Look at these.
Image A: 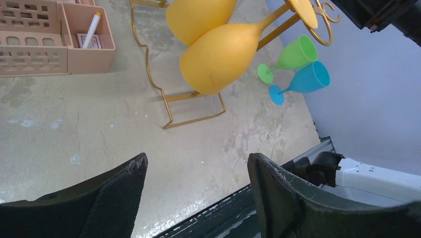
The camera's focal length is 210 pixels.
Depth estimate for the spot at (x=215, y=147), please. around 53.1cm
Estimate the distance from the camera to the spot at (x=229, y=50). around 26.1cm
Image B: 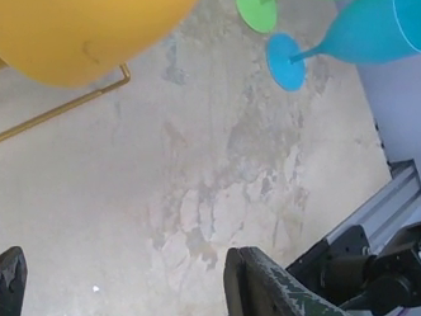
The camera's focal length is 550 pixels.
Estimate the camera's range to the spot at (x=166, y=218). around 51.8cm
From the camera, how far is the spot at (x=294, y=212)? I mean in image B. around 65.8cm
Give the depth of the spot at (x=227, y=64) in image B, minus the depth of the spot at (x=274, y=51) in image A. -18.6cm
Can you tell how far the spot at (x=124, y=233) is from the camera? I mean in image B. around 48.1cm
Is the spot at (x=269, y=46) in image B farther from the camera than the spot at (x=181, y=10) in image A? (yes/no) yes
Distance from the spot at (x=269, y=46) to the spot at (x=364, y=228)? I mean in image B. around 27.3cm
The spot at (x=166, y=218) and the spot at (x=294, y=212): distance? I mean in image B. around 19.9cm
